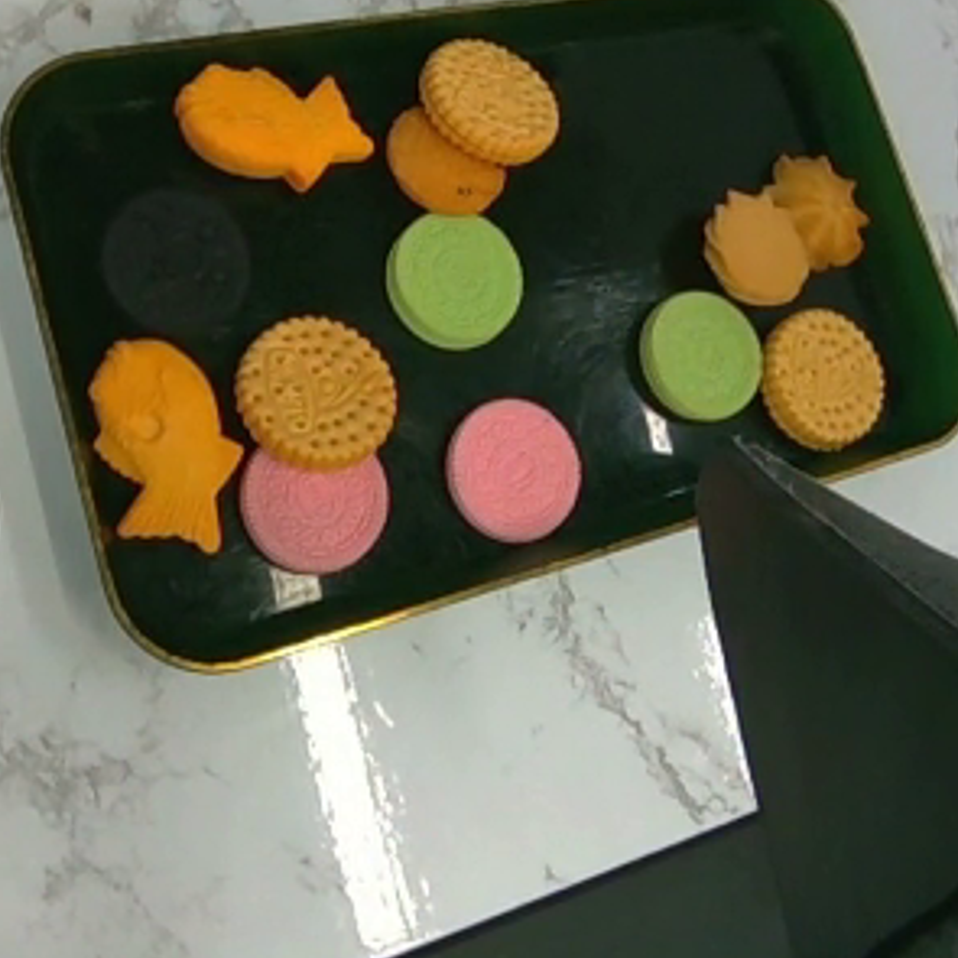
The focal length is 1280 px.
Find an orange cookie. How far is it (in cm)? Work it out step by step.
Pixel: (446, 180)
Endpoints: (390, 134), (486, 206)
Span in the image = √((486 - 390)² + (206 - 134)²) = 120 px
Real span ≈ 3.9 cm
Distance = focal length × real span / span in the image = 1280 × 3.9 / 120 = 41.6 cm
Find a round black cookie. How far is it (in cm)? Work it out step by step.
Pixel: (173, 245)
Endpoints: (102, 261), (248, 261)
Span in the image = 248 - 102 = 146 px
Real span ≈ 4.3 cm
Distance = focal length × real span / span in the image = 1280 × 4.3 / 146 = 37.7 cm
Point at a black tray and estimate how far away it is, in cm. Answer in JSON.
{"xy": [683, 82], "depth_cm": 46.6}
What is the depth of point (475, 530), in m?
0.393
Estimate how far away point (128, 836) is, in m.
0.345
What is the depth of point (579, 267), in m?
0.431
